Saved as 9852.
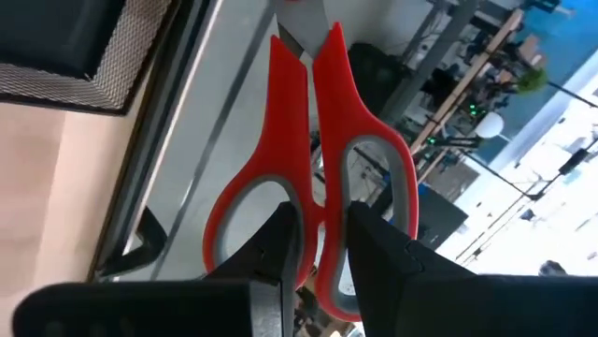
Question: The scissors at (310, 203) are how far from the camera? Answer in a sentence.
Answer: It's roughly 0.100 meters from the lens.

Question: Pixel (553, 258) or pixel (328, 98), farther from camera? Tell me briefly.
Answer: Looks like pixel (553, 258).

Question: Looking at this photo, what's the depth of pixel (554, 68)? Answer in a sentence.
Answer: It's roughly 3.033 meters from the lens.

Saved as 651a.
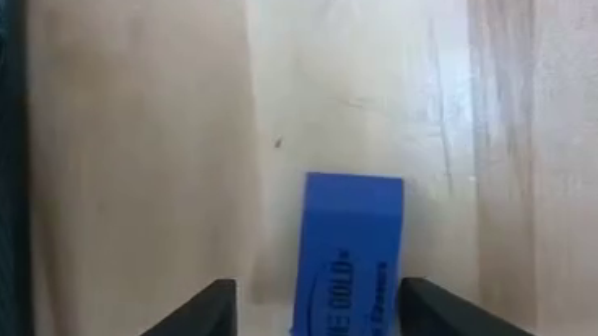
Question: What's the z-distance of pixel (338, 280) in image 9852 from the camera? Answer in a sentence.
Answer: I'd estimate 0.101 meters.

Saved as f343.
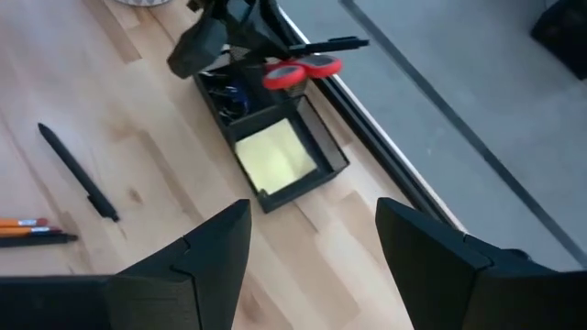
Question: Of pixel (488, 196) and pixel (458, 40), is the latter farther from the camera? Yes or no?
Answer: Yes

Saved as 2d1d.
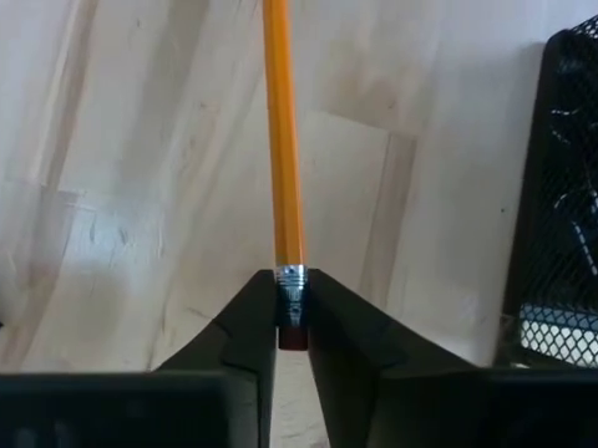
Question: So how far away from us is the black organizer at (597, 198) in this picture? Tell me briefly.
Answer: About 0.138 meters.

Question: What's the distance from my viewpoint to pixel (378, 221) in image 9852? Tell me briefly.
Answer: Around 0.088 meters.

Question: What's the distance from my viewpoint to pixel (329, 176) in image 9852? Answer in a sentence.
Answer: I'd estimate 0.099 meters.

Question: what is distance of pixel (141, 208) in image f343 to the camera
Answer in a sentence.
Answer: Pixel (141, 208) in image f343 sits about 0.325 meters away.

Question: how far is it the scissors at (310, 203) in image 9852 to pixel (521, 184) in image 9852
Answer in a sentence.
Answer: My estimate is 4.071 meters.

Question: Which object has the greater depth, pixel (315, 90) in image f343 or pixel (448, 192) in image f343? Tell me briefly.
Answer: Looks like pixel (448, 192) in image f343.

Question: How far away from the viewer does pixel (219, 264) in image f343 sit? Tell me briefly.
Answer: Close to 0.071 meters.

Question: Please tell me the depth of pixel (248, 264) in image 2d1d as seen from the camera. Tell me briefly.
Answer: Approximately 0.133 meters.

